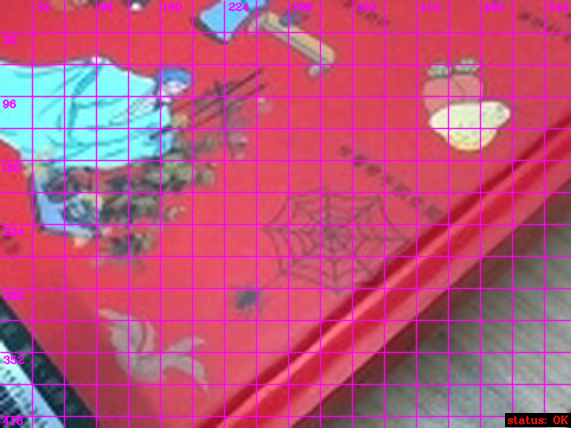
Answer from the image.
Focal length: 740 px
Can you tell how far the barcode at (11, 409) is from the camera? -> 90 millimetres
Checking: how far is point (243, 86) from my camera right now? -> 133 millimetres
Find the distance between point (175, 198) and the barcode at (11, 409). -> 44 millimetres
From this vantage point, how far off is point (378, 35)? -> 137 millimetres
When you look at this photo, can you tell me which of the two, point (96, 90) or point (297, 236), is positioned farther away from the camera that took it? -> point (96, 90)
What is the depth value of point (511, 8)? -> 138 millimetres
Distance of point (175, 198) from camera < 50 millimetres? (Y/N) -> N
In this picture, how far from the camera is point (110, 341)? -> 105 millimetres
